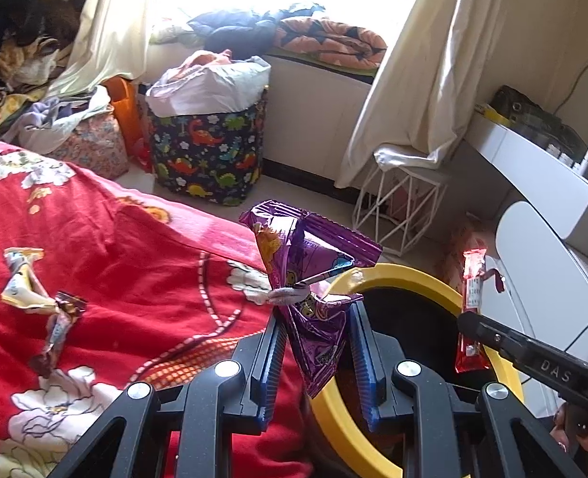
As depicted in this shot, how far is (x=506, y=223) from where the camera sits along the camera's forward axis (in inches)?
26.17

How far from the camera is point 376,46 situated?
1.106 metres

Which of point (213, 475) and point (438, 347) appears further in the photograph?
point (438, 347)

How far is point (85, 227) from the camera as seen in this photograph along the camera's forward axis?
10.83 inches

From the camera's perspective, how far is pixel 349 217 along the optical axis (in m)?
1.432

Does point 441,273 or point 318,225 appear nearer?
point 318,225

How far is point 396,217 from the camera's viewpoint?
1.441 meters

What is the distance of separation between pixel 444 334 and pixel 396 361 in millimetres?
320

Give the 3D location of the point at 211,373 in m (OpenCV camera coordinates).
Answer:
(-0.024, 0.037, 0.074)

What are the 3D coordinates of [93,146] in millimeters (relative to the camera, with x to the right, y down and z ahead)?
(-906, -413, 1045)

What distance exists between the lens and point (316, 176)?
152.5 cm

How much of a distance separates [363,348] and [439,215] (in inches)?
57.69

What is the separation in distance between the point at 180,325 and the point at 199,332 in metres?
0.020

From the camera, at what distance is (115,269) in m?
0.259

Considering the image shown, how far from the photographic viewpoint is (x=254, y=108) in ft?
3.561

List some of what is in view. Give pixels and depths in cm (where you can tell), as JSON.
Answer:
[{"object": "crumpled purple snack wrapper", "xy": [310, 271], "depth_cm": 11.0}, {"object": "white wire stool", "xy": [393, 209]}, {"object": "red floral blanket", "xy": [101, 252], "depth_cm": 26.1}, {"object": "yellow trash bin", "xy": [415, 280], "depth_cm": 33.5}, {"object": "dinosaur-print laundry basket", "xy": [208, 152], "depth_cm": 108.3}, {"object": "red wrapper", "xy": [474, 305]}]

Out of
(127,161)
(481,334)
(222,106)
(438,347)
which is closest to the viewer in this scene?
(481,334)

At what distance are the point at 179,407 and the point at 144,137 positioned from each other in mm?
1685
